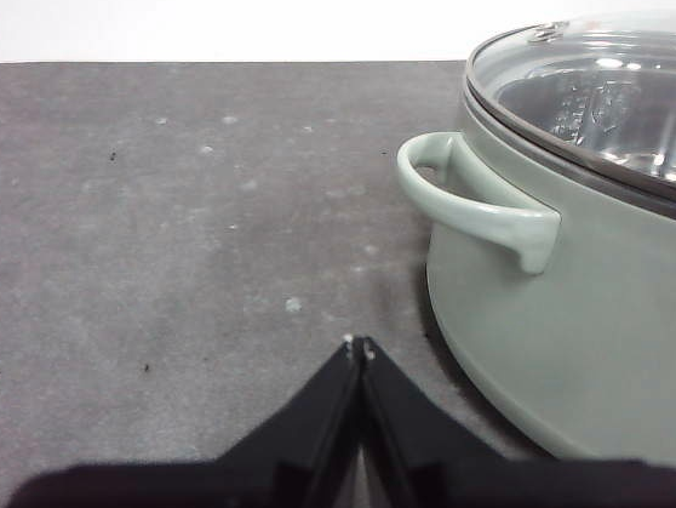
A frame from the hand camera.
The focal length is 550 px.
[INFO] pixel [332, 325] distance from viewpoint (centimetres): 31.4
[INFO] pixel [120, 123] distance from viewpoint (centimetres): 54.9
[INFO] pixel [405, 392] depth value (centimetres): 10.1
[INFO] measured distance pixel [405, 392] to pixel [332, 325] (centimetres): 21.5
